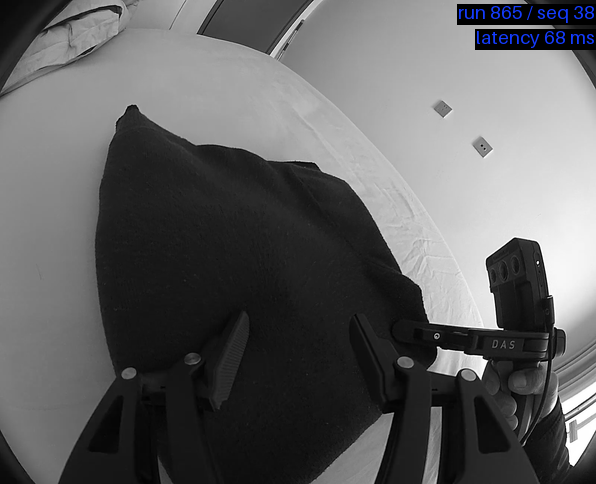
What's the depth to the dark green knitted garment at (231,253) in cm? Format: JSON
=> {"estimate_cm": 12.5}
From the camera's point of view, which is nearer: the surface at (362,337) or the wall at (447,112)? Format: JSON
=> {"estimate": "surface at (362,337)"}
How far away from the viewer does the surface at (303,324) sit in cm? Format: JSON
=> {"estimate_cm": 13.2}
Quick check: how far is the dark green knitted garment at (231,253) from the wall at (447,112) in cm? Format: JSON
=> {"estimate_cm": 143.6}
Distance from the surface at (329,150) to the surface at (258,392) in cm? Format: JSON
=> {"estimate_cm": 39.8}
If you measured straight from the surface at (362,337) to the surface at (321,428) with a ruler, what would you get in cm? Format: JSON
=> {"estimate_cm": 6.1}
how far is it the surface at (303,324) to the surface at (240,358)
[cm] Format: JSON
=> {"estimate_cm": 4.9}
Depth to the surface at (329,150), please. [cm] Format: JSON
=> {"estimate_cm": 38.5}
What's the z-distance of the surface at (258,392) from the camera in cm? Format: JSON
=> {"estimate_cm": 9.7}
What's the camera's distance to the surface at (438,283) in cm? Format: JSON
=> {"estimate_cm": 33.8}
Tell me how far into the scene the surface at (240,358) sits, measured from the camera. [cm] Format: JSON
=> {"estimate_cm": 9.2}
